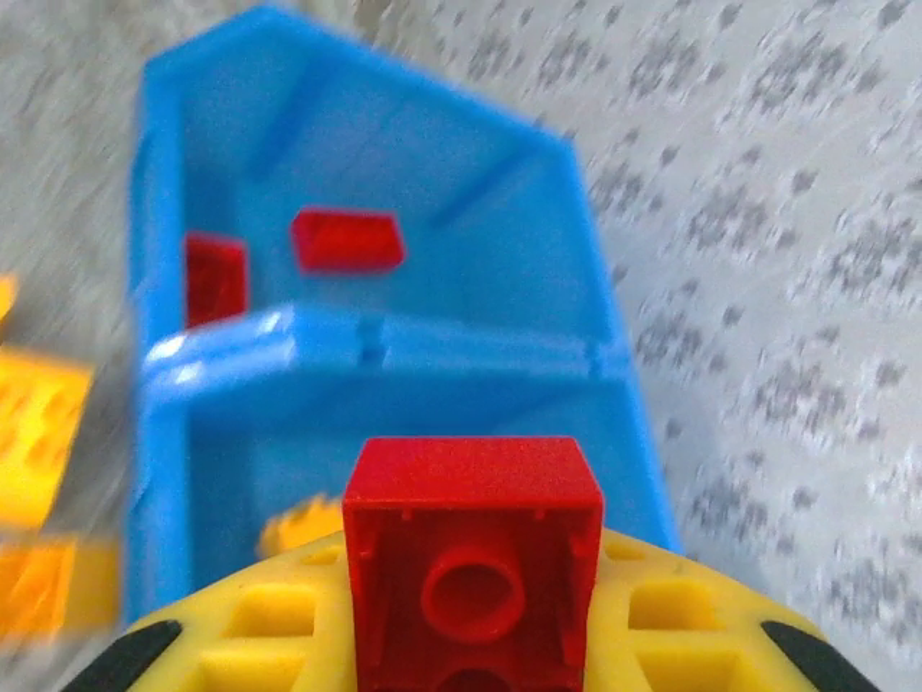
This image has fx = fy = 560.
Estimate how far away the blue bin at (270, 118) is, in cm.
29.1
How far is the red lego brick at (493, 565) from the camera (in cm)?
6.1
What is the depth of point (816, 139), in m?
0.314
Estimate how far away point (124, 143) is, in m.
0.293
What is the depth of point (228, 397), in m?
0.210
